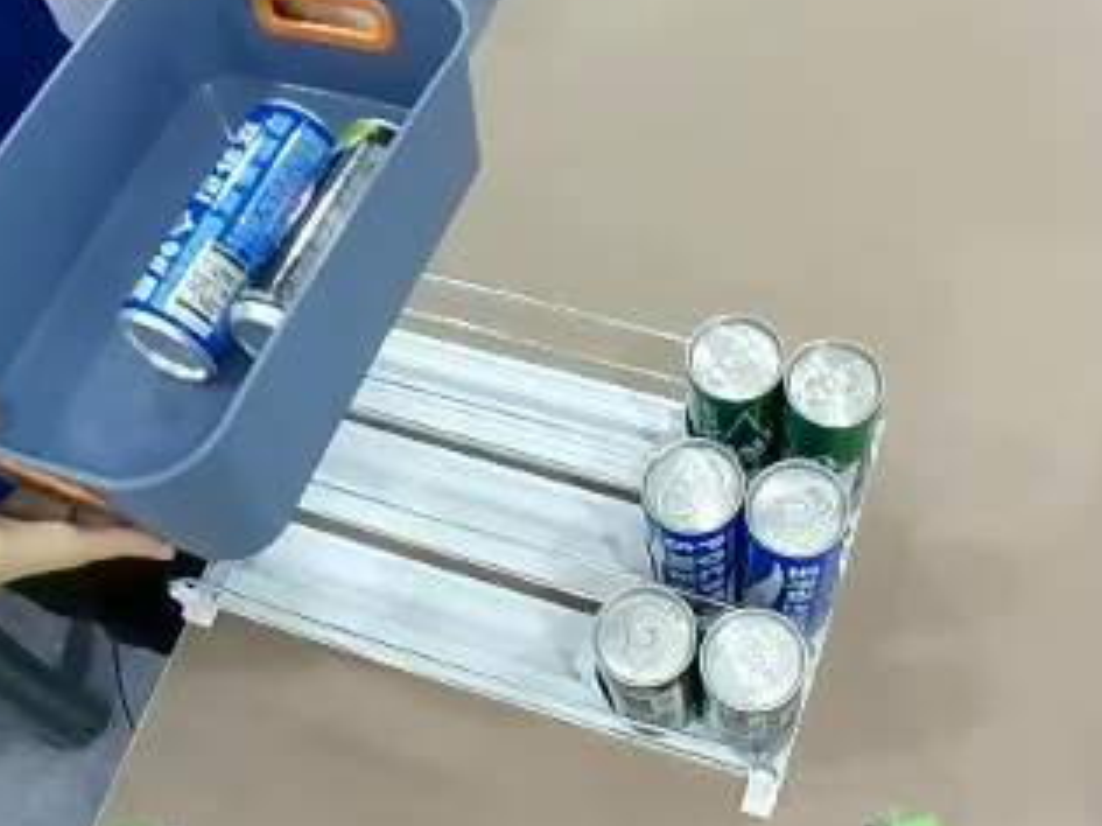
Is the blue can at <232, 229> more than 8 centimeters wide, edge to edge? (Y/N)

N.

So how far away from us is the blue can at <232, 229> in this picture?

About 56.3 centimeters.

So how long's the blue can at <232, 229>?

I make the blue can at <232, 229> about 14.0 centimeters.

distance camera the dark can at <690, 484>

It's about 61.7 centimeters away.

